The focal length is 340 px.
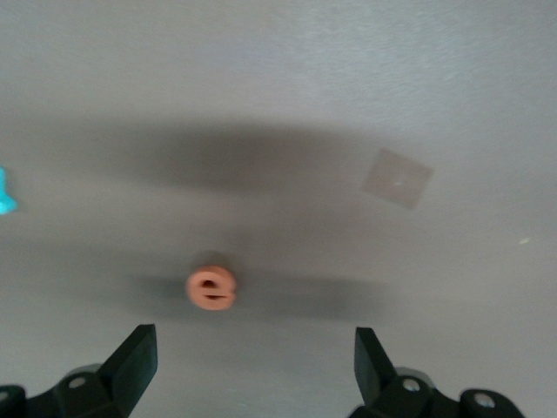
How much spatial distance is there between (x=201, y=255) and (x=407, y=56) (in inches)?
5.85

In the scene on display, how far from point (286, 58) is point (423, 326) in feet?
0.548

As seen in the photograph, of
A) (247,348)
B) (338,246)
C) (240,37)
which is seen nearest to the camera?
(240,37)

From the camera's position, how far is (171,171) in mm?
181

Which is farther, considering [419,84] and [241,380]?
[241,380]

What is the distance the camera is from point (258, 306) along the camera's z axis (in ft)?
0.664

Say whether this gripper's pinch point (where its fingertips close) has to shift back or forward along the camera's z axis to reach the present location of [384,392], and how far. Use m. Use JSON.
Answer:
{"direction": "back", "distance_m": 0.063}

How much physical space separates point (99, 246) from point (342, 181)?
0.146 m

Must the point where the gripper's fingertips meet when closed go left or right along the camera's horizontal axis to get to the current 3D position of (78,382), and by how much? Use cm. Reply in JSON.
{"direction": "left", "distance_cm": 5.2}

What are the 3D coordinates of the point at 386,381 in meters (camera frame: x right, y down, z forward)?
(0.035, 0.057, 0.111)

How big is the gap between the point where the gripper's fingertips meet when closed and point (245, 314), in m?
0.042

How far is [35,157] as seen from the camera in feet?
0.604

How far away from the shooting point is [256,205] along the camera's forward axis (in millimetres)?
183

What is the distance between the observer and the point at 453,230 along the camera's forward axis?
0.586 ft

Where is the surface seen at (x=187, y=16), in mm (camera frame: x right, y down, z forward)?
(-44, -91, 157)

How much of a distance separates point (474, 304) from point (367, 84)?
0.137 meters

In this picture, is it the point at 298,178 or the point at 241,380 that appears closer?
the point at 298,178

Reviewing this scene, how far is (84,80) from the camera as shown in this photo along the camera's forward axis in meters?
0.170

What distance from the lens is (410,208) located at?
17.7cm

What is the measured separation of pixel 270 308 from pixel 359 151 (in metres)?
0.105

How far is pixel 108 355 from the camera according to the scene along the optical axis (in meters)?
0.223

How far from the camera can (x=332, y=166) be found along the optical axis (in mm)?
173

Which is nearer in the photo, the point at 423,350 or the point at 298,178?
the point at 298,178

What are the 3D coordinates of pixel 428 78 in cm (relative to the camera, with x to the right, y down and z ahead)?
(7.0, -6.2, 15.7)

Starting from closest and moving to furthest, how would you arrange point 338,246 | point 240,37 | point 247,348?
point 240,37
point 338,246
point 247,348

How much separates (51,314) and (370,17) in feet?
0.830

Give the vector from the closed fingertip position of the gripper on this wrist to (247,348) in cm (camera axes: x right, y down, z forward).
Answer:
(-1.0, 2.8, 4.9)
